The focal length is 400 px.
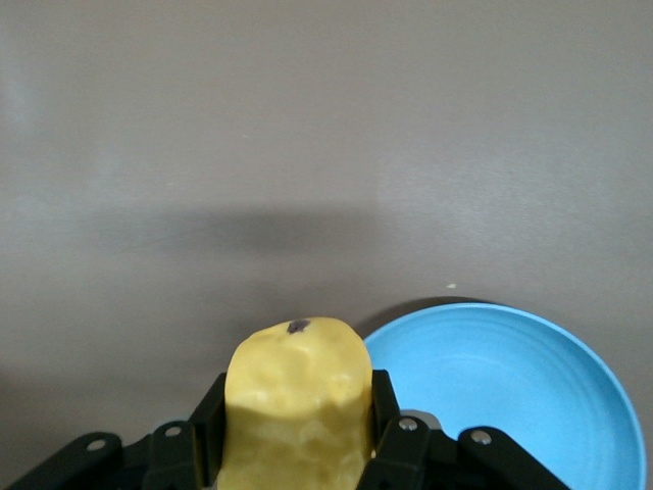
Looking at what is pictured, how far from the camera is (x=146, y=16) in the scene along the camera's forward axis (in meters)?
0.280

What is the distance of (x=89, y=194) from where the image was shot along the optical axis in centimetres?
29.5

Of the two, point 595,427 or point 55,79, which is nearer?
point 595,427

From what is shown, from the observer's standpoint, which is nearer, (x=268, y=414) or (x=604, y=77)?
(x=268, y=414)

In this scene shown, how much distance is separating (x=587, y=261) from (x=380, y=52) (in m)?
0.190

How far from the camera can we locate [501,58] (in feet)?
0.815

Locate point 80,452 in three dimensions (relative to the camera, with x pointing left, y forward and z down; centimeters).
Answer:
(6.5, 10.2, 5.4)

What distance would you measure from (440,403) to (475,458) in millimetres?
174

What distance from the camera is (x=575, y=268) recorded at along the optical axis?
250mm

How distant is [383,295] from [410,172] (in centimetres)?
8.4

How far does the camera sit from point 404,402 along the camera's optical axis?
0.865ft

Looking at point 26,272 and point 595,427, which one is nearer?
point 595,427

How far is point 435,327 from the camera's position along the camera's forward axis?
255 mm

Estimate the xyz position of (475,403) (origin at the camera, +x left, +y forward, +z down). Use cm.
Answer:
(-9.6, 25.8, 10.3)

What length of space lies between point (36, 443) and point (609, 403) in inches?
16.44

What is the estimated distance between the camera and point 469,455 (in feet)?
0.331

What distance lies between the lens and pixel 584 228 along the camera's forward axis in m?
0.247

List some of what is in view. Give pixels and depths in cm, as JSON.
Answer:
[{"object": "potato", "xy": [298, 403], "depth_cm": 12.3}, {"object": "plate", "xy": [500, 392], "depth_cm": 25.6}]
